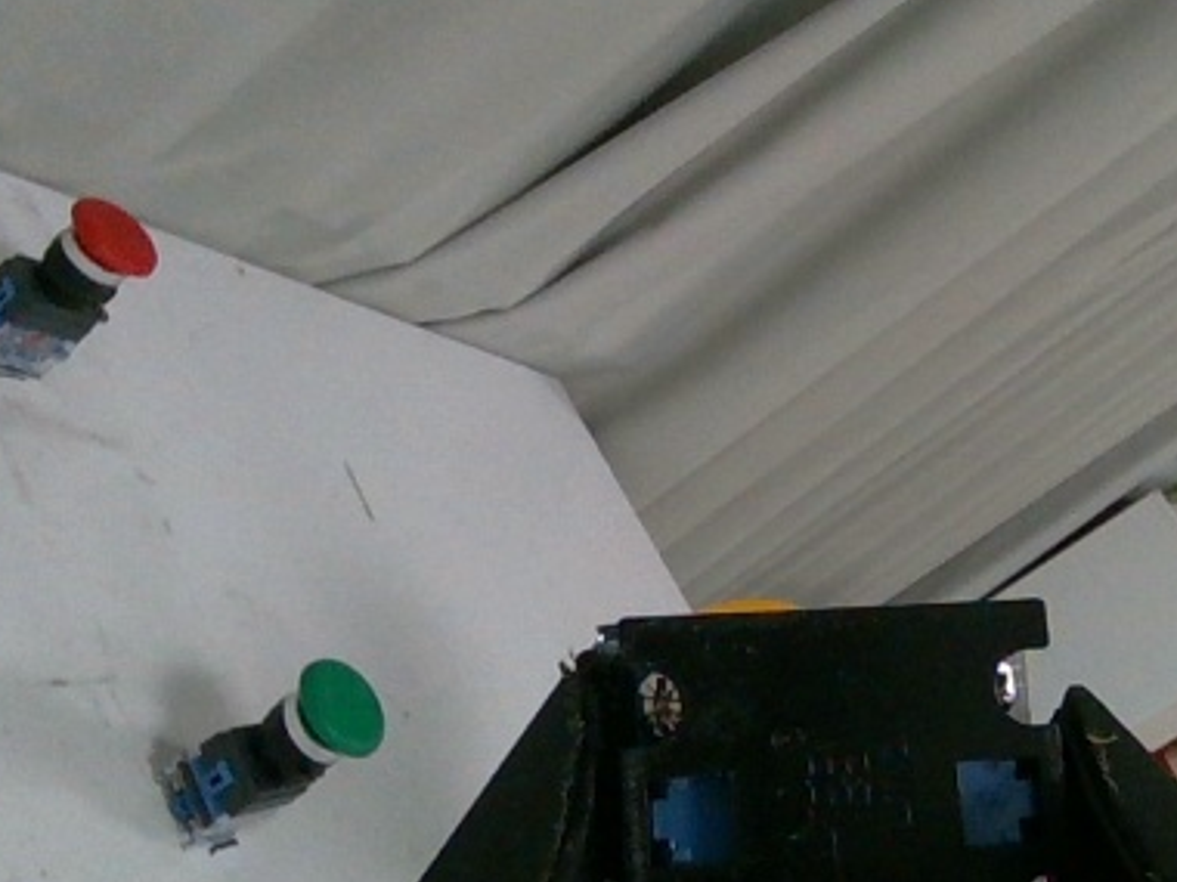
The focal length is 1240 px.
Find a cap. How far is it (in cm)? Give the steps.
Pixel: (342, 713)
Edge pixels: (303, 671), (375, 743)
Size in pixels = sqrt((375 - 303)^2 + (743 - 671)^2) = 102 px
Actual size ≈ 3.7 cm
Distance from the camera = focal length * actual size / size in pixels = 1240 * 3.7 / 102 = 45.0 cm
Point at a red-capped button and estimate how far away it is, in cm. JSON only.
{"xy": [109, 230], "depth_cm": 48.7}
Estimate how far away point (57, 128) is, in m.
0.563
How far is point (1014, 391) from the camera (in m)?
1.401
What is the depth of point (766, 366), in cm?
108.8
